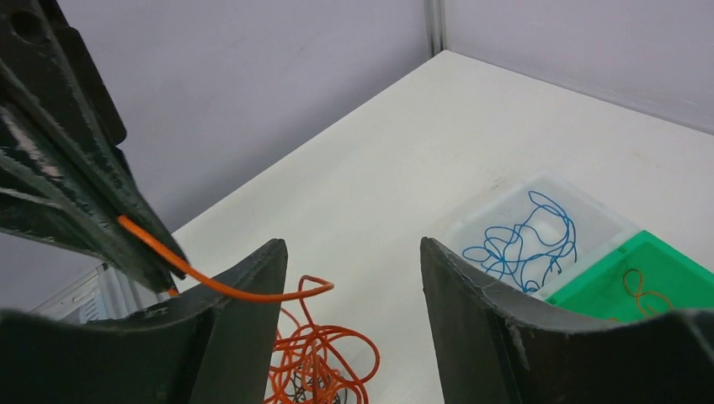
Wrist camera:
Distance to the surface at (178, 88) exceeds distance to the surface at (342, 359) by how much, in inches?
5.5 inches
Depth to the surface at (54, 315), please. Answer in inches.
22.3 inches
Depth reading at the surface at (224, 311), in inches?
3.1 inches
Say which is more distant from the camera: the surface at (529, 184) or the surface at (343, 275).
the surface at (343, 275)
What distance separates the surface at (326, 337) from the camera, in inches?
17.4 inches
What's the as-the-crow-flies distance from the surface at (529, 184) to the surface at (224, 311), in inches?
16.5 inches
